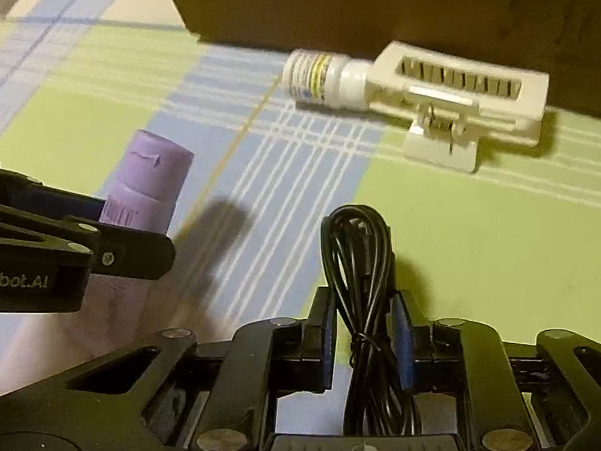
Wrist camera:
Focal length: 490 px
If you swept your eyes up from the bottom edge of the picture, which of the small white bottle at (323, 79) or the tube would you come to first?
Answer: the tube
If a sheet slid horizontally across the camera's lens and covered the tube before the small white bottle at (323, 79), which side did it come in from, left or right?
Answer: left
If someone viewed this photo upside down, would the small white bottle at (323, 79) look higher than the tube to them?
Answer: no
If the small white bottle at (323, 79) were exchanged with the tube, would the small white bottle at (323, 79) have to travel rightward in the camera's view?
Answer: no
